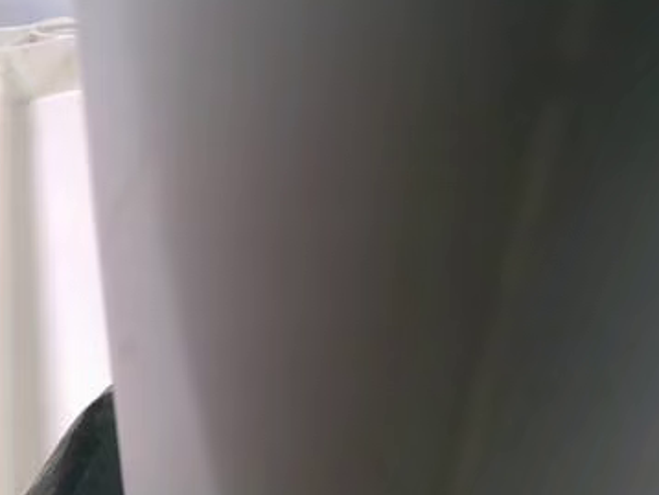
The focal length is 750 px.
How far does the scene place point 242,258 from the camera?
0.050m

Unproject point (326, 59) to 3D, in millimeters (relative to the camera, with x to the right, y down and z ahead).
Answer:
(0, -11, 45)

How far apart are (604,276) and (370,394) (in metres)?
0.016

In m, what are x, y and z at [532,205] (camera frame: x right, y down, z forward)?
(0.012, -0.002, 0.045)

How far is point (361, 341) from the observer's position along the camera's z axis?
0.160 feet

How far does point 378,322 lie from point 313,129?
0.042 ft

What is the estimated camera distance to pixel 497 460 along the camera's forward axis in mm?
51

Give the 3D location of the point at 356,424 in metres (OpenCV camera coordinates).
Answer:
(0.002, 0.012, 0.051)

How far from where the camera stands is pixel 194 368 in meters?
0.054

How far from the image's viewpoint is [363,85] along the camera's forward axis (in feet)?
0.145

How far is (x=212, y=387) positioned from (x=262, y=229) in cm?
1.3

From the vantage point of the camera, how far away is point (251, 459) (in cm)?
5.4

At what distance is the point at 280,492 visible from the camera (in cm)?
5.4

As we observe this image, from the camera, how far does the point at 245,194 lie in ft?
0.159

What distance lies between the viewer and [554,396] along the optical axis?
50 millimetres
